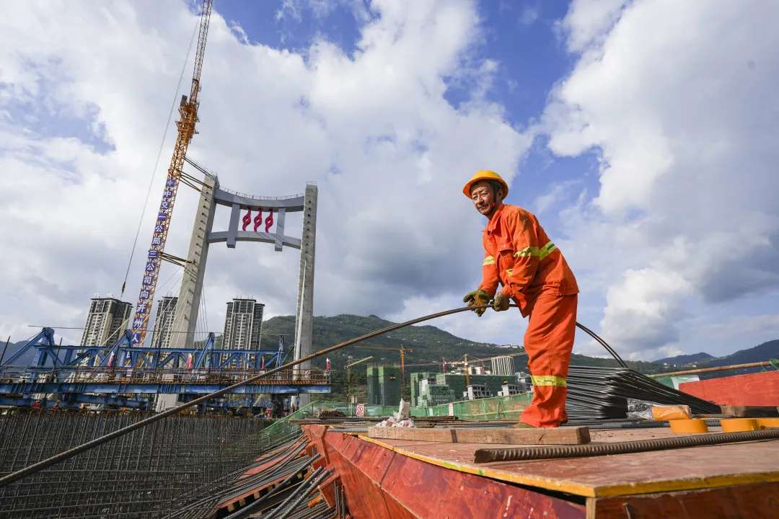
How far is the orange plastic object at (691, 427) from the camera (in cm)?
212.1
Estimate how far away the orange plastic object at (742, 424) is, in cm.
202.0
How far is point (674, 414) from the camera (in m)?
3.37
